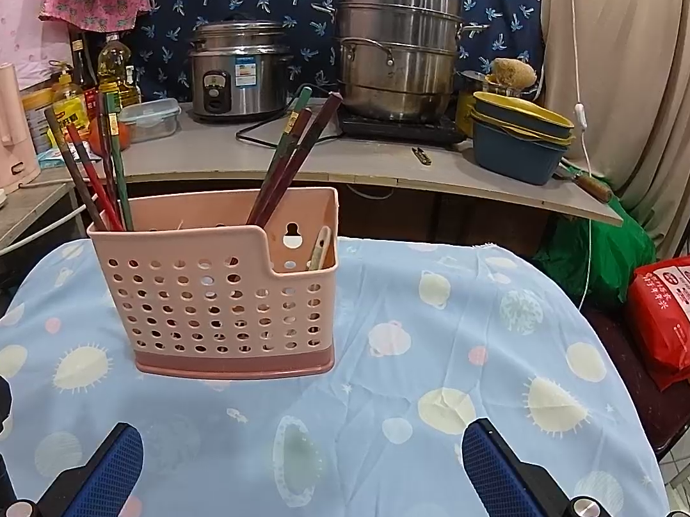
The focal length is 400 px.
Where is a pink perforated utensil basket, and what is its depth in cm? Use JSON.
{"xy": [213, 295], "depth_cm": 29.1}
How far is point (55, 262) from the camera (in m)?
0.47
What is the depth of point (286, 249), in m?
0.33
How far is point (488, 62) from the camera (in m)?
0.85
